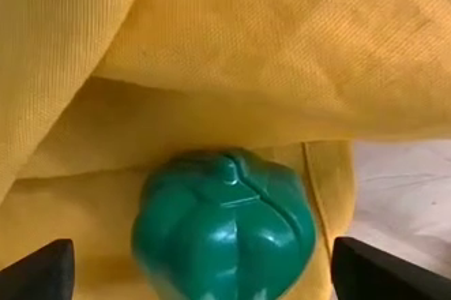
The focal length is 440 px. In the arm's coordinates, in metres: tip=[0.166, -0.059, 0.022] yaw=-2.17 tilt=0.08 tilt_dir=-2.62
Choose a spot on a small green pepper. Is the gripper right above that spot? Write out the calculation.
Small green pepper: pixel (225, 262)
Going straight down, the gripper lands at: (210, 256)
Gap right in the image ≈ 0.003 m
Gap up in the image ≈ 0.001 m
Image right, in the arm's axes = (cos(yaw), sin(yaw)) = (cos(-2.17), sin(-2.17)) = (-0.564, -0.826)
Image up, in the arm's axes = (-sin(yaw), cos(yaw)) = (0.826, -0.564)
Move = gap right * image right + gap up * image up = 0.003 * (-0.564, -0.826) + 0.001 * (0.826, -0.564) = (-0.001, -0.003) m
Target = tip + move = (0.166, -0.059) + (-0.001, -0.003) = (0.165, -0.062) m
Length of the move = sqrt((-0.001)^2 + (-0.003)^2) = 0.003 m
Lined up (within 0.02 m)? 0.003 < 0.02, so yes
